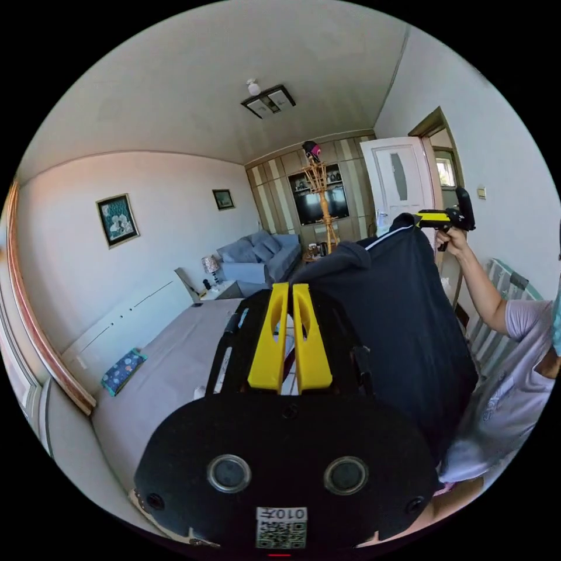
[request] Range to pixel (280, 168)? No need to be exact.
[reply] about 3.5 m
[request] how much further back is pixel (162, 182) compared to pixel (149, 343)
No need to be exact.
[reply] about 0.3 m
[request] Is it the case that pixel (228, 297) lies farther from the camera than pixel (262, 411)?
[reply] yes
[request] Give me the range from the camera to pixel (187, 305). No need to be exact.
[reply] about 2.2 m
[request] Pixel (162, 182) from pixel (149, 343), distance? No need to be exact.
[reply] about 2.3 m
